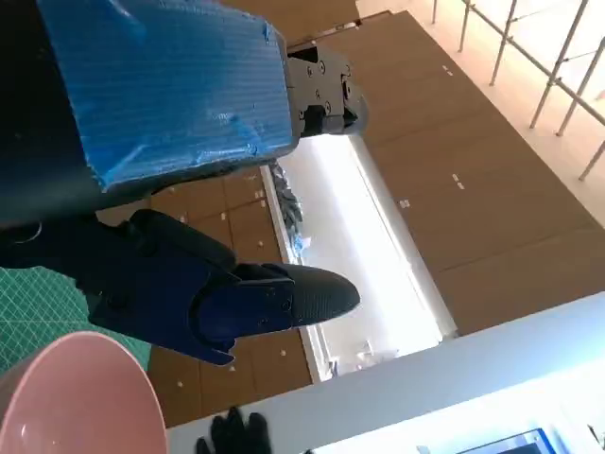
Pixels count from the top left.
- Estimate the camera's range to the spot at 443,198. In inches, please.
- 86.0 in.
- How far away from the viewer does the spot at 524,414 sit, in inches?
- It's 37.3 in away.
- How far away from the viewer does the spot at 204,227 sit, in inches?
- 87.5 in.
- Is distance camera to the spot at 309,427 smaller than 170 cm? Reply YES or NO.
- YES.
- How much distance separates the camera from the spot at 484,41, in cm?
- It's about 326.4 cm away.
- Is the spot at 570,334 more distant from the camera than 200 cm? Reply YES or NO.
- NO.
